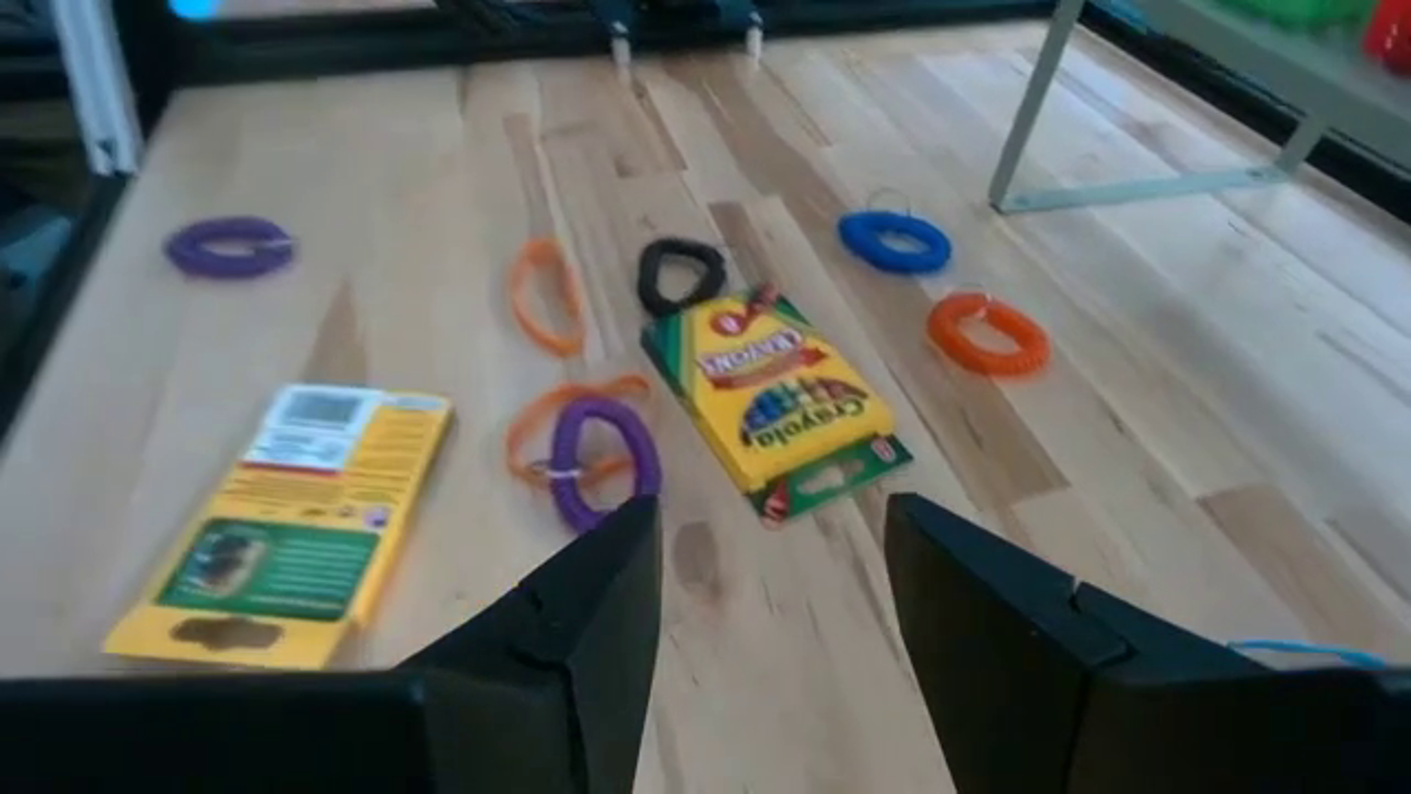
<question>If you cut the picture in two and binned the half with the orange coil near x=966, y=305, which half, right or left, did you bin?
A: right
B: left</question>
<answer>A: right</answer>
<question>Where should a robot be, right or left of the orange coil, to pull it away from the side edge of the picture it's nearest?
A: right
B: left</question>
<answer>B: left</answer>
